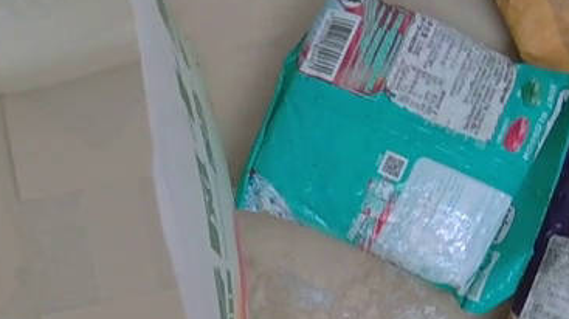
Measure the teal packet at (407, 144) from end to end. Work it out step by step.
Actual size ≈ 14.9 cm
Edges: (276, 93), (547, 199)
Size in the image = √((547 − 276)² + (199 − 93)²) = 291 px
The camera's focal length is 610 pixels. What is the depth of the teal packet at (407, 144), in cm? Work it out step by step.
Distance = focal length × actual size ÷ size in the image = 610 × 14.9 ÷ 291 = 31.2 cm
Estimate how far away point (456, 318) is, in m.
0.34
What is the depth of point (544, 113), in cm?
30.1
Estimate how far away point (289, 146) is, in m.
0.31
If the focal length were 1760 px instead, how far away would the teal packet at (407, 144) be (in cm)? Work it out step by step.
Distance = focal length × actual size ÷ size in the image = 1760 × 14.9 ÷ 291 = 90.1 cm
